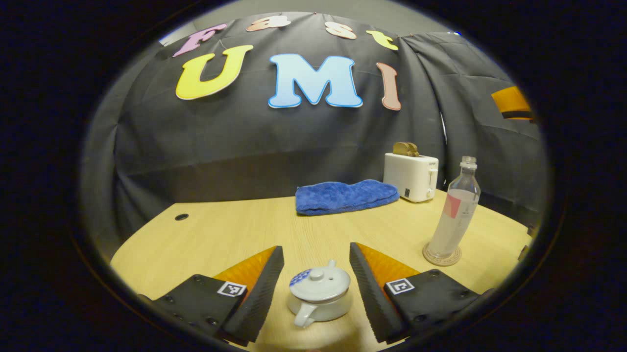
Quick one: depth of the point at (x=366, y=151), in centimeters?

61.5

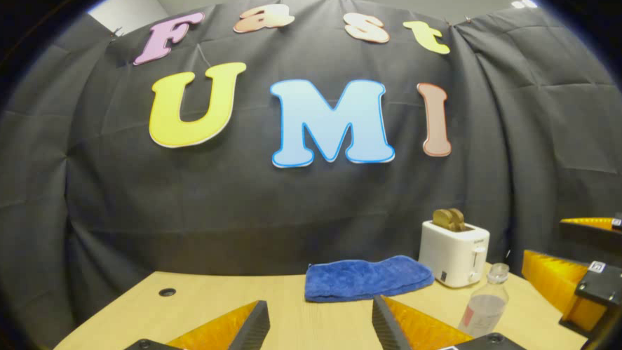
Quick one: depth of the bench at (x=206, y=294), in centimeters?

49.4

